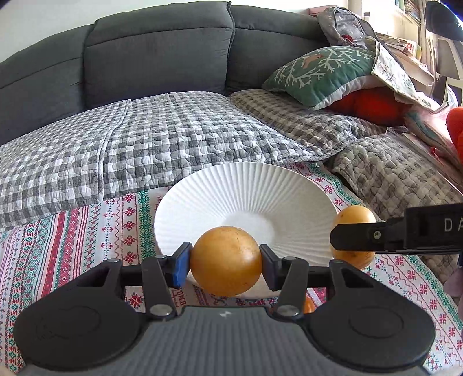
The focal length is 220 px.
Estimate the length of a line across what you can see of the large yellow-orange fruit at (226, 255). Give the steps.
Real size ≈ 4.6 cm
Endpoints: (226, 226), (226, 296)
Size in the image = 296 - 226 = 70 px
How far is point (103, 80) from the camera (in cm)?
62.1
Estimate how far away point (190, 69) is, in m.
0.675
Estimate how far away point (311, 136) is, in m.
0.400
